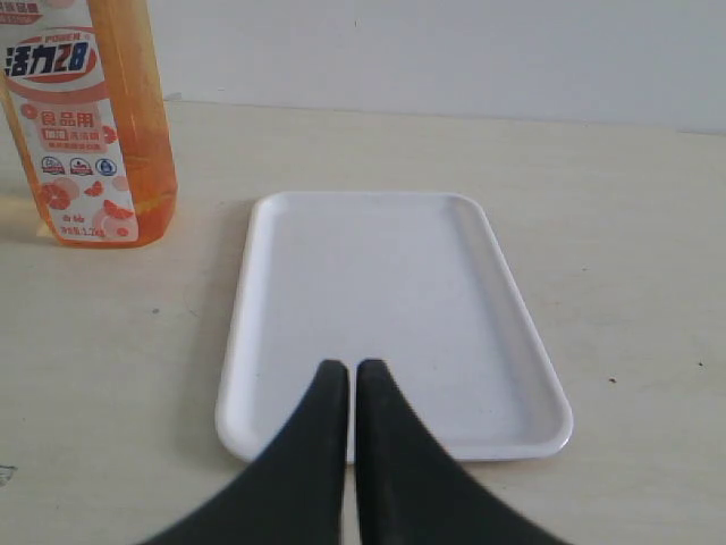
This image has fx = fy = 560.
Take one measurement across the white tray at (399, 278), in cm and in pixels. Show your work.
Real size ≈ 19.9 cm
Edge pixels: (231, 325), (532, 325)
Size in the image = 532 - 231 = 301 px
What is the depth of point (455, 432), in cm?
31.3
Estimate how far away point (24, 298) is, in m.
0.383
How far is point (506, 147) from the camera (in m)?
0.607
